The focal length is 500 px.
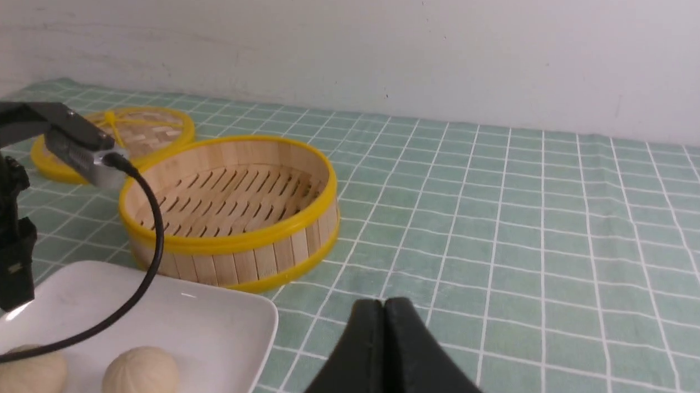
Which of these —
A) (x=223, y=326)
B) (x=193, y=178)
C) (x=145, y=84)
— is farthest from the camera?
(x=145, y=84)

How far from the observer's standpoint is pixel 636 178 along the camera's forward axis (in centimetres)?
66.0

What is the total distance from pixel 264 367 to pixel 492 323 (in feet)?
0.667

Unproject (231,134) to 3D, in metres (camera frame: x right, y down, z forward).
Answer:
(-0.193, -0.101, 0.831)

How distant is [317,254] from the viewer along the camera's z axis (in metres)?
0.526

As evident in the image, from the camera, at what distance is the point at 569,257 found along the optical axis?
1.743 ft

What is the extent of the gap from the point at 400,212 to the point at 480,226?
9.8 centimetres

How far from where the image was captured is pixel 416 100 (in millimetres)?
845

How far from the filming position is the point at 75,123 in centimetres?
37.0

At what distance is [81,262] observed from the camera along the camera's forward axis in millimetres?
490

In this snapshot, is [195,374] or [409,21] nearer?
[195,374]

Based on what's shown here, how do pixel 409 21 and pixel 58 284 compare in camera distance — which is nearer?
pixel 58 284

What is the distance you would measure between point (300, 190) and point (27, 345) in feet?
0.998

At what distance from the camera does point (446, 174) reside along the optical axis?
0.696 m

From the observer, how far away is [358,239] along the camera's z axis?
0.571 meters

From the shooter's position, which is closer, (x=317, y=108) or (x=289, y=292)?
(x=289, y=292)

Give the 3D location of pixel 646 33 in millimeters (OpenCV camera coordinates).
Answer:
(401, -221, 683)

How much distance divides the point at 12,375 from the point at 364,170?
468 millimetres

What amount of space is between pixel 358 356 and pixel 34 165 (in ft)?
2.684

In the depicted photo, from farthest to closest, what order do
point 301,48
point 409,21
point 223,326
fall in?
1. point 301,48
2. point 409,21
3. point 223,326

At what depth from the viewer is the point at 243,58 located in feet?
2.989

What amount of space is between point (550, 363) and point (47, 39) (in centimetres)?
109.2

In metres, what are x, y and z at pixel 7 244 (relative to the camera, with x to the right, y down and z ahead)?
(-0.218, 0.031, 0.328)
